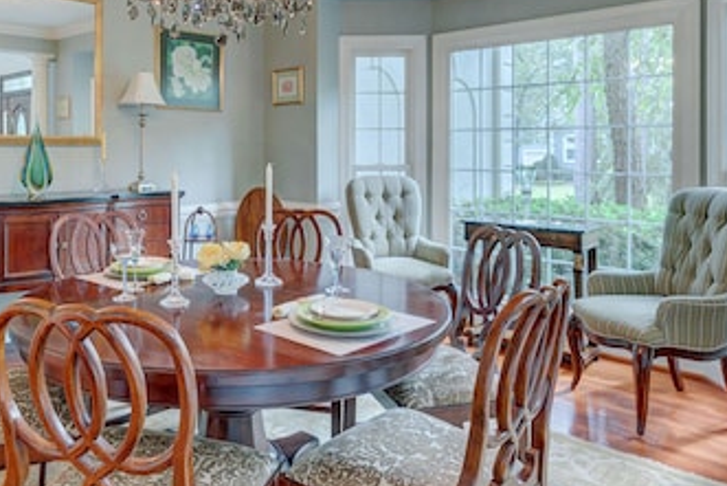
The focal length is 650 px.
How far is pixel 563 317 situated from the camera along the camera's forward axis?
1.70 metres

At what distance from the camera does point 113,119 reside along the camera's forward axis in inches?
151

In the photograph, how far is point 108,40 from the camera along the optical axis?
3747mm

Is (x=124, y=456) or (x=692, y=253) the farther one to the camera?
(x=692, y=253)

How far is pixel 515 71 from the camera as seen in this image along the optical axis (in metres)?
4.53

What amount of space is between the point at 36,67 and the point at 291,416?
238cm

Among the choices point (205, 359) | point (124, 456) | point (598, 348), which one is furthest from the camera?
point (598, 348)

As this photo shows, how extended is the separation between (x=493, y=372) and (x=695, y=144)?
2.99m

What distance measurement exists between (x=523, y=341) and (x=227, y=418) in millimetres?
1015

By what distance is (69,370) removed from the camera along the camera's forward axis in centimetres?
121

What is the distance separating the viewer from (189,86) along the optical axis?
4294 millimetres

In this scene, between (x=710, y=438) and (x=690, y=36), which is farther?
(x=690, y=36)

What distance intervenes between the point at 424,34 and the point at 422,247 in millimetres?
1593

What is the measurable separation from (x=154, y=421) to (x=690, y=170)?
10.3 ft

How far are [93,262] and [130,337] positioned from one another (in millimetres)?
1164

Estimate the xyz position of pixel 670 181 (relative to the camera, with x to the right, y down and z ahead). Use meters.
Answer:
(1.70, -0.38, 4.01)

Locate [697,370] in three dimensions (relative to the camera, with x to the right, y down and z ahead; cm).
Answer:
(177, 66, 403)

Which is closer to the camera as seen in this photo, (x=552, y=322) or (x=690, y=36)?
(x=552, y=322)

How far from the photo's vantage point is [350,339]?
1.77 meters

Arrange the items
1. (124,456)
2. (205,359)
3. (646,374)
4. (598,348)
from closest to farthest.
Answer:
1. (124,456)
2. (205,359)
3. (646,374)
4. (598,348)

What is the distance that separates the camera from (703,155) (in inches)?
153

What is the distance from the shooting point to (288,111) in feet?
15.5

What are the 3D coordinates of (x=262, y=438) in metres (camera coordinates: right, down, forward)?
(-0.34, 0.62, 2.17)
